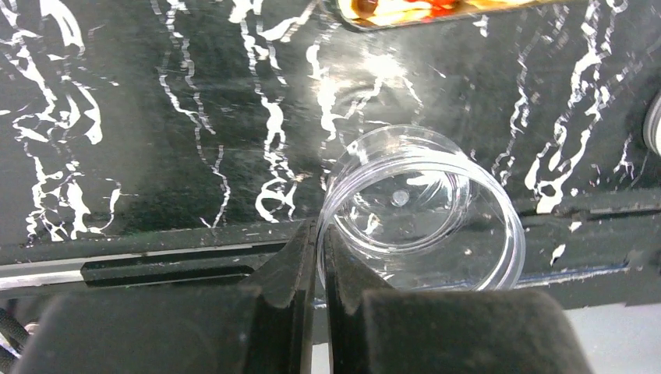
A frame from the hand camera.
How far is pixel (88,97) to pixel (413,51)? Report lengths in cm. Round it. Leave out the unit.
19
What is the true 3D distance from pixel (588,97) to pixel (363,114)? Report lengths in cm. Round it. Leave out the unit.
16
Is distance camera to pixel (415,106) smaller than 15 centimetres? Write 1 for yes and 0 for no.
0
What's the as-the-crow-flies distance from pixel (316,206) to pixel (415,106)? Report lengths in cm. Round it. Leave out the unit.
10
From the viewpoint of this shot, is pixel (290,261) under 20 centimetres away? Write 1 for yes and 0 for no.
1
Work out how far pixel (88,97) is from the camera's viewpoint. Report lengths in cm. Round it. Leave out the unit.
19
